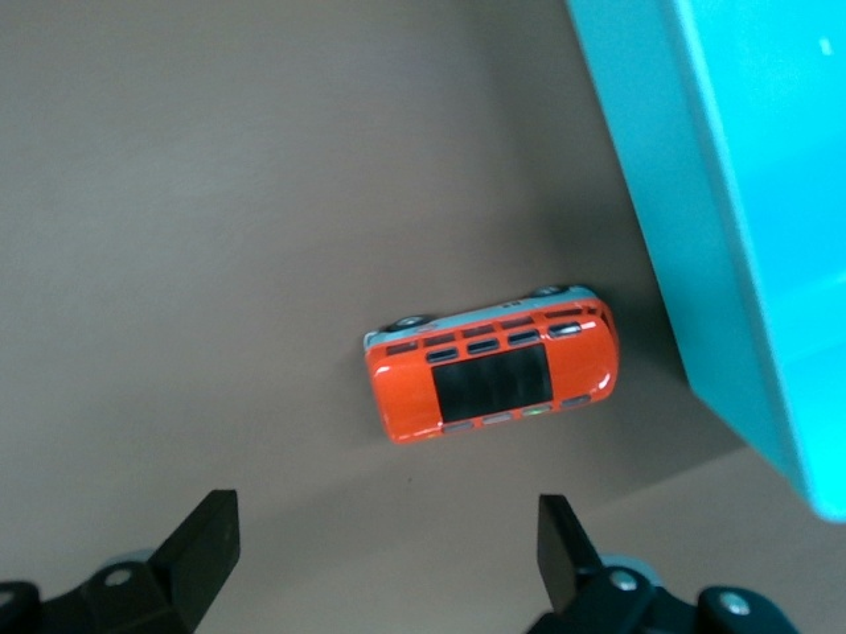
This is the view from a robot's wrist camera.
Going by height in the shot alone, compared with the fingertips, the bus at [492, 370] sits higher.
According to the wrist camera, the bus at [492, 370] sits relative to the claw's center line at 1 in up.
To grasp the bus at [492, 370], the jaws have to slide right.
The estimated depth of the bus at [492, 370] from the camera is 9 in.
